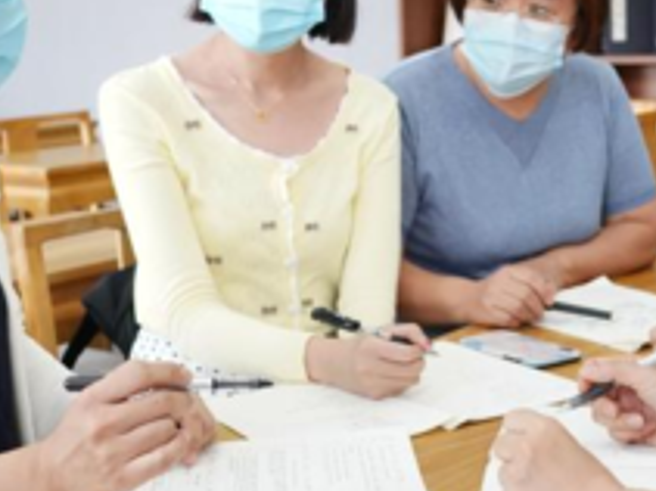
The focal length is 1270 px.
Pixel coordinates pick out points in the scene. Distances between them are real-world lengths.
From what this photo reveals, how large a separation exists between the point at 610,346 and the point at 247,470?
589 mm

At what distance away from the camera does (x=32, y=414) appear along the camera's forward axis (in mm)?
1450

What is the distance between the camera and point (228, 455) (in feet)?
3.83

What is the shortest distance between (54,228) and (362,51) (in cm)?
335

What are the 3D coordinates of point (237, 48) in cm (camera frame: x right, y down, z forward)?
(-13, -29, 190)

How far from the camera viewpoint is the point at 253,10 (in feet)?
5.99

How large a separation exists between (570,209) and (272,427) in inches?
38.1

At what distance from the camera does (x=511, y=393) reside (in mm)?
1344

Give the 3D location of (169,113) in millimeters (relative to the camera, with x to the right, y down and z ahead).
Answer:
(-216, -184, 1792)

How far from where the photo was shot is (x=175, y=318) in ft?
5.44

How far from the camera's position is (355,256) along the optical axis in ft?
6.00

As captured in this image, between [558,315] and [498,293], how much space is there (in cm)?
10

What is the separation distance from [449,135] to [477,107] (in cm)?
7

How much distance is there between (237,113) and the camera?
6.07ft

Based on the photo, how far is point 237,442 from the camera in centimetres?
121

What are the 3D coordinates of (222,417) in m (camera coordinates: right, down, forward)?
(-0.10, 0.17, 1.29)

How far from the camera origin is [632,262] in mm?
2050
